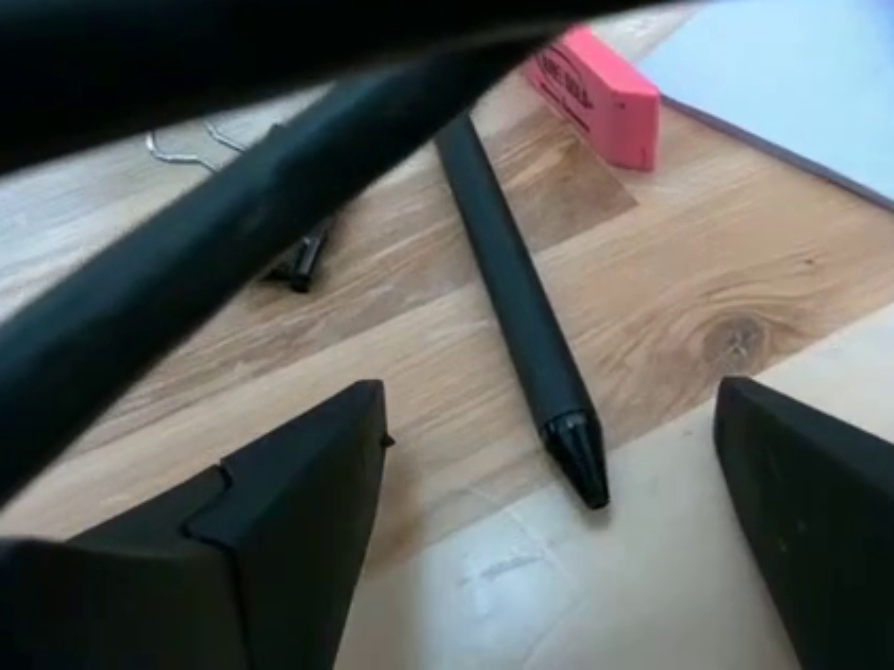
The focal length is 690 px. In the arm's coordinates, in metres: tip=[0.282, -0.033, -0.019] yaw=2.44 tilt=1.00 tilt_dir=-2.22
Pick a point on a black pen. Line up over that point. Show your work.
Black pen: pixel (511, 300)
Spot straight below the gripper: (557, 415)
Gap right in the picture ≈ -0.007 m
Gap up in the picture ≈ 0.019 m
Picture right, in the arm's axes = (cos(yaw), sin(yaw)) = (cos(2.44), sin(2.44)) = (-0.764, 0.645)
Picture up, in the arm's axes = (-sin(yaw), cos(yaw)) = (-0.645, -0.764)
Move = gap right × picture right + gap up × picture up = -0.007 × (-0.764, 0.645) + 0.019 × (-0.645, -0.764) = (-0.007, -0.019) m
New position = tip + move = (0.282, -0.033) + (-0.007, -0.019) = (0.275, -0.052) m
Distance to move = √((-0.007)² + (-0.019)²) = 0.02025 m
Lined up to begin with (within 0.02 m)? 0.02025 ≥ 0.02, so no
